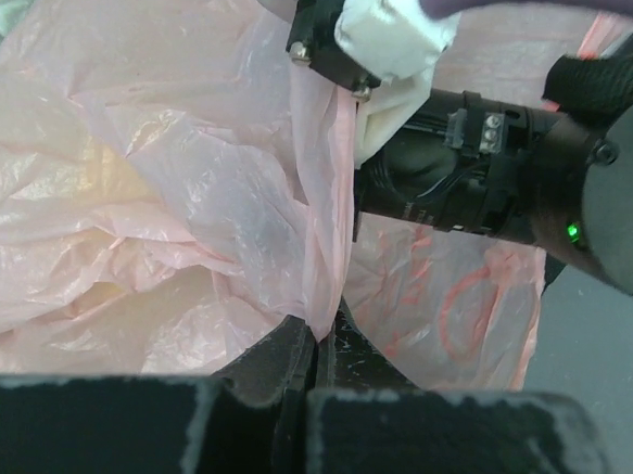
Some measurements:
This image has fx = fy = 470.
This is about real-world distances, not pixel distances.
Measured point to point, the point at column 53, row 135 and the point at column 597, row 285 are 44.7 cm apart.
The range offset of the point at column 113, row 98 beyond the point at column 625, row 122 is 15.7 cm.
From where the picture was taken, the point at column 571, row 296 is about 41.0 cm away.
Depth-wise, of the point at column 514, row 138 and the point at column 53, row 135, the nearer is the point at column 514, row 138.
